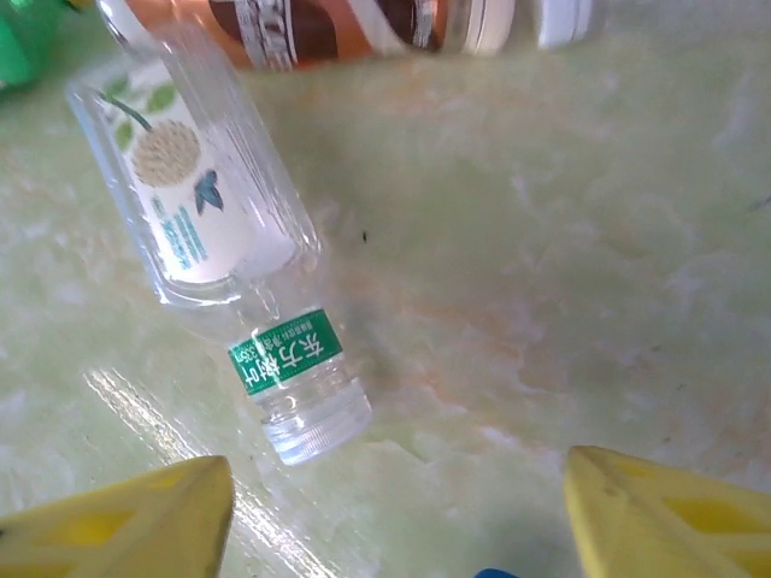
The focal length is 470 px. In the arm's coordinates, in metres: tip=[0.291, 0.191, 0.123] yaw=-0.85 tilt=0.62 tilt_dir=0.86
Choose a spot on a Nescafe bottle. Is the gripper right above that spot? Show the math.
Nescafe bottle: at (277, 35)
Spot straight below the gripper: (423, 419)
Offset right in the picture ≈ -0.049 m
Offset up in the picture ≈ 0.151 m
Picture right, in the arm's axes = (cos(yaw), sin(yaw)) = (cos(-0.85), sin(-0.85)) = (0.660, -0.751)
Picture up, in the arm's axes = (-sin(yaw), cos(yaw)) = (0.751, 0.660)
Move = offset right × picture right + offset up × picture up = -0.049 × (0.660, -0.751) + 0.151 × (0.751, 0.660) = (0.081, 0.136) m
Target = tip + move = (0.291, 0.191) + (0.081, 0.136) = (0.372, 0.327) m
Length of the move = √(0.081² + 0.136²) = 0.158 m
Lined up (within 0.02 m)? 0.158 ≥ 0.02, so no
